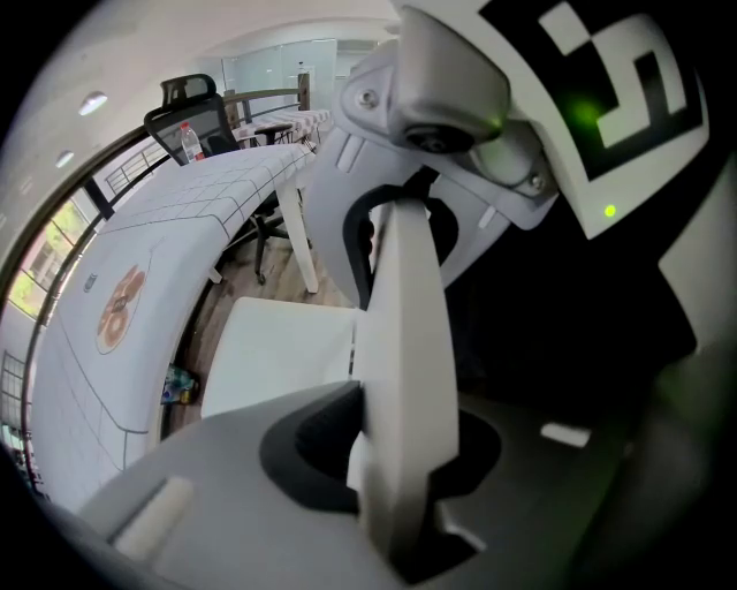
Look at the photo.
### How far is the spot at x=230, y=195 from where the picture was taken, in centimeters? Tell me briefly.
The camera sees the spot at x=230, y=195 at a depth of 23.3 cm.

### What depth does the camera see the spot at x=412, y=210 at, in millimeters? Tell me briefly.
The distance from the camera to the spot at x=412, y=210 is 92 mm.

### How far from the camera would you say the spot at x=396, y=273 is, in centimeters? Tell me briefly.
From where the picture was taken, the spot at x=396, y=273 is about 7.7 cm away.

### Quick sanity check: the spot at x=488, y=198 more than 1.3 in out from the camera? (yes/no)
yes

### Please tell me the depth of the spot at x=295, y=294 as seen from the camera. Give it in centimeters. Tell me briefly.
The depth of the spot at x=295, y=294 is 96.7 cm.

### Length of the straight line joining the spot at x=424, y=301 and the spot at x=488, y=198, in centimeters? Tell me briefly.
The 3D distance between the spot at x=424, y=301 and the spot at x=488, y=198 comes to 5.7 cm.

